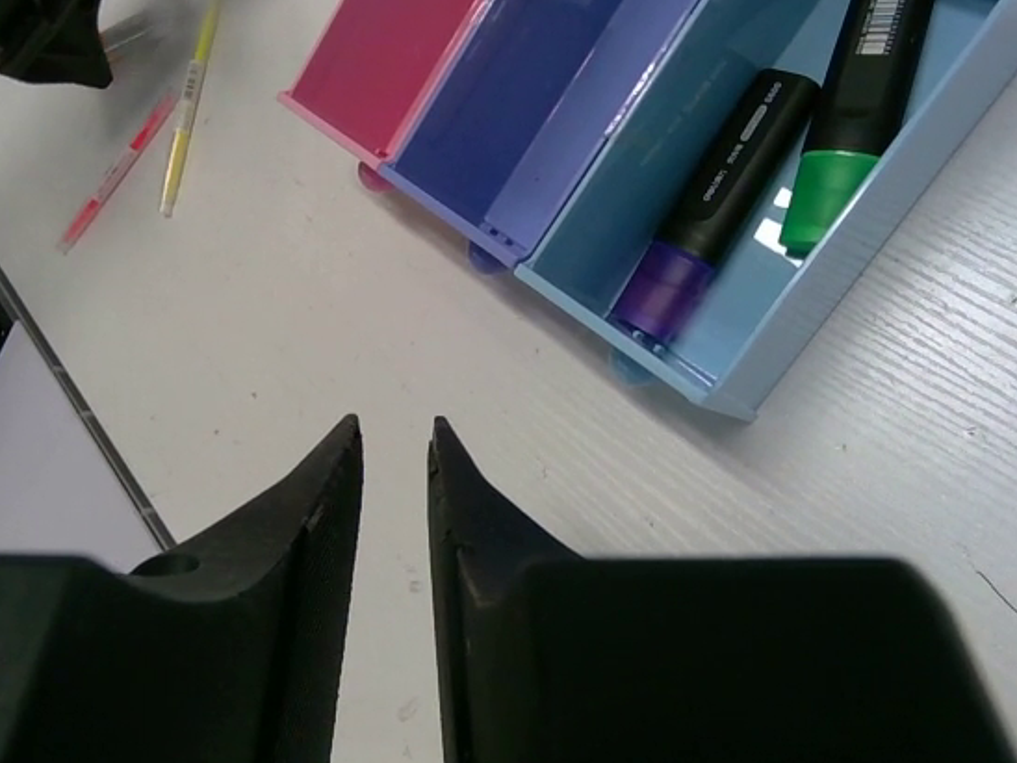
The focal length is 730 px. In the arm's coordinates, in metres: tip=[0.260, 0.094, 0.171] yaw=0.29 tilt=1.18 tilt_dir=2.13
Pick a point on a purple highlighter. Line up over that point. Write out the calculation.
Purple highlighter: at (670, 281)
Spot straight below the gripper: (632, 471)
Error right in the image: about 0.023 m
Error up in the image: about 0.068 m
Image right, in the arm's axes = (cos(yaw), sin(yaw)) = (cos(0.29), sin(0.29)) = (0.958, 0.286)
Image up, in the arm's axes = (-sin(yaw), cos(yaw)) = (-0.286, 0.958)
Move = error right * image right + error up * image up = 0.023 * (0.958, 0.286) + 0.068 * (-0.286, 0.958) = (0.003, 0.072) m
Target = tip + move = (0.260, 0.094) + (0.003, 0.072) = (0.263, 0.166) m
Length of the move = sqrt(0.003^2 + 0.072^2) = 0.072 m
Lined up to begin with (within 0.02 m)? 0.072 >= 0.02, so no
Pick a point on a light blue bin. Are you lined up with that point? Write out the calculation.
Light blue bin: at (772, 8)
Spot straight below the gripper: (632, 471)
Error right in the image: about 0.069 m
Error up in the image: about 0.153 m
Image right, in the arm's axes = (cos(yaw), sin(yaw)) = (cos(0.29), sin(0.29)) = (0.958, 0.286)
Image up, in the arm's axes = (-sin(yaw), cos(yaw)) = (-0.286, 0.958)
Move = error right * image right + error up * image up = 0.069 * (0.958, 0.286) + 0.153 * (-0.286, 0.958) = (0.022, 0.166) m
Target = tip + move = (0.260, 0.094) + (0.022, 0.166) = (0.282, 0.260) m
Length of the move = sqrt(0.022^2 + 0.166^2) = 0.167 m
Lined up (within 0.02 m)? 0.167 >= 0.02, so no
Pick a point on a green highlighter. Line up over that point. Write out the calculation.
Green highlighter: at (856, 127)
Spot straight below the gripper: (632, 471)
Error right in the image: about 0.088 m
Error up in the image: about 0.108 m
Image right, in the arm's axes = (cos(yaw), sin(yaw)) = (cos(0.29), sin(0.29)) = (0.958, 0.286)
Image up, in the arm's axes = (-sin(yaw), cos(yaw)) = (-0.286, 0.958)
Move = error right * image right + error up * image up = 0.088 * (0.958, 0.286) + 0.108 * (-0.286, 0.958) = (0.053, 0.129) m
Target = tip + move = (0.260, 0.094) + (0.053, 0.129) = (0.313, 0.223) m
Length of the move = sqrt(0.053^2 + 0.129^2) = 0.139 m
Lined up to begin with (within 0.02 m)? 0.139 >= 0.02, so no
